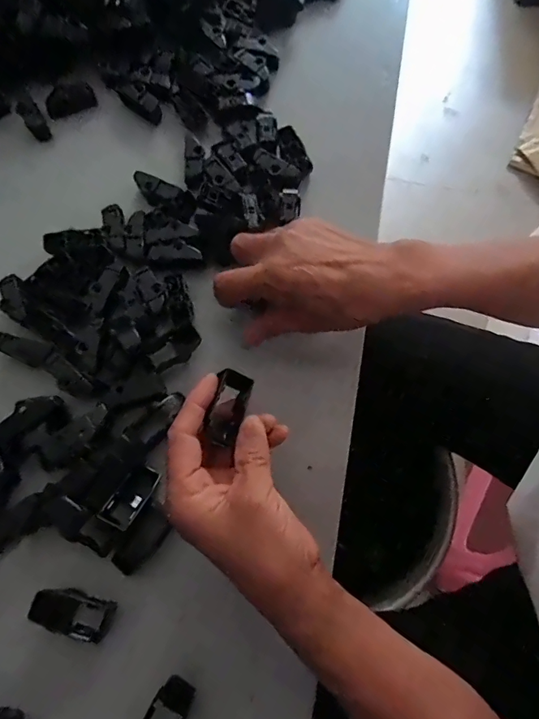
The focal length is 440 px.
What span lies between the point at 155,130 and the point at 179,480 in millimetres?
327

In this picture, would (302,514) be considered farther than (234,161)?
No

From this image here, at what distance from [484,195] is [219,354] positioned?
3.203 ft

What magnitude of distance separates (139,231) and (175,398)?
14.3 cm

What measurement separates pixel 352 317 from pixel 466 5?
53.91 inches

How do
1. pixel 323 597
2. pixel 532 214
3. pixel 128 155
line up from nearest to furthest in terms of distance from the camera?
pixel 323 597 < pixel 128 155 < pixel 532 214

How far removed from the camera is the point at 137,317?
13.29 inches

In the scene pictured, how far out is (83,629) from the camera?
281 mm

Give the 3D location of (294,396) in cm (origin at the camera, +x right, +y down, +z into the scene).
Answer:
(2.0, 2.9, 34.3)

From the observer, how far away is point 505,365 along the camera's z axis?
0.502 meters

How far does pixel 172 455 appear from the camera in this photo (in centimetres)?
25.0

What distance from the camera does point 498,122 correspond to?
1110 millimetres

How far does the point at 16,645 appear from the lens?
0.275 meters

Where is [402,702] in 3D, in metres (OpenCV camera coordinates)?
(0.073, 0.187, 0.238)

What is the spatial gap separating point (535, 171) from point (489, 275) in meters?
0.946

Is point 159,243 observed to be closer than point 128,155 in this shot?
Yes

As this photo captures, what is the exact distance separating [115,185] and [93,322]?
14.0 cm

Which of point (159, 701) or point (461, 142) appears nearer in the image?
point (159, 701)

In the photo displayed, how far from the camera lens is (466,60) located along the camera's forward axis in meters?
1.145

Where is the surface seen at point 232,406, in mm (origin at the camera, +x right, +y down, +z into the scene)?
(-25, 31, 293)

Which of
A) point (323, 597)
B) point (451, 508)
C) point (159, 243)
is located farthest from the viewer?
point (451, 508)

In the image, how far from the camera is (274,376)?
0.347m

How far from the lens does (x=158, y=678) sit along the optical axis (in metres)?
0.282
